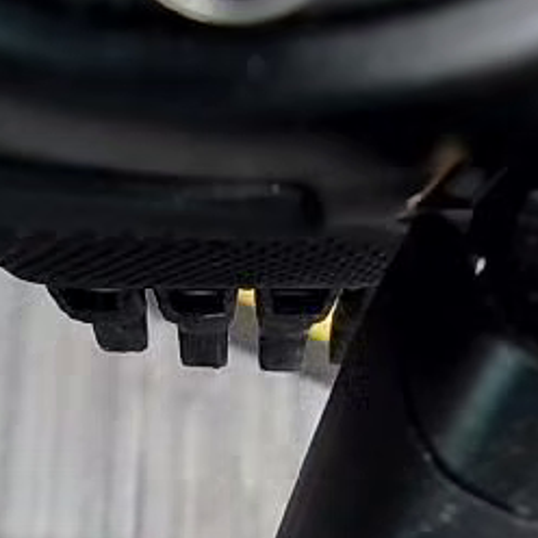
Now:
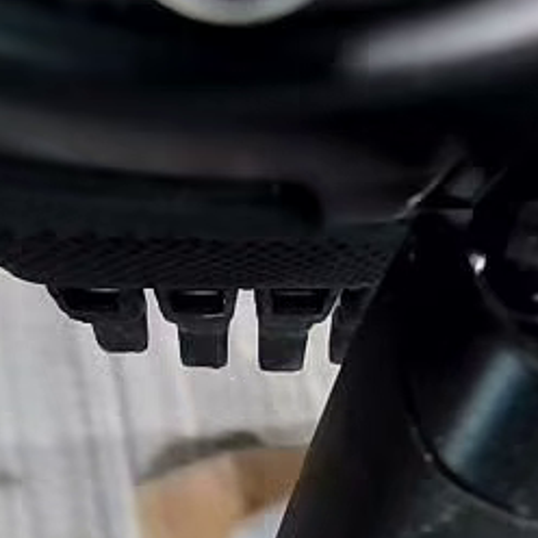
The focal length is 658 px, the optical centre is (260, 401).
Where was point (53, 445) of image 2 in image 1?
out of view
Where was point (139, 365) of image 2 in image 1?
[155, 481]
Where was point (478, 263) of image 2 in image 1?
on the gripper
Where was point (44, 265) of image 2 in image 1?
on the gripper
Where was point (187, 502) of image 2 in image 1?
out of view
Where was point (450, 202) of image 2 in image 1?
on the gripper
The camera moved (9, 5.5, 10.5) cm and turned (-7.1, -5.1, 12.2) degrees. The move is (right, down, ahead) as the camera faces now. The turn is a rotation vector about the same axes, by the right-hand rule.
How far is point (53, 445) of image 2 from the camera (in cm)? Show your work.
Match in image 1: out of view, so can't triangulate
Depth by eye ≈ 64.5 cm
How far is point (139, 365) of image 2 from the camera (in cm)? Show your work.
Match in image 1: (155, 481)
Lens distortion: small
Without the rotation = (155, 481) rotated by (7.1, 5.1, -12.2) degrees = (225, 413)
Parallax in x = 225 - 139 = 86 px
Pixels from centre = 225 - 260 = -35 px
Depth = (focal length * move right - pixels from centre * move ahead) / parallax = (658 * 9 - (-35) * 10.5) / 86 = (5922 - (-367.5)) / 86 = 6289.5 / 86 = 73.1 cm
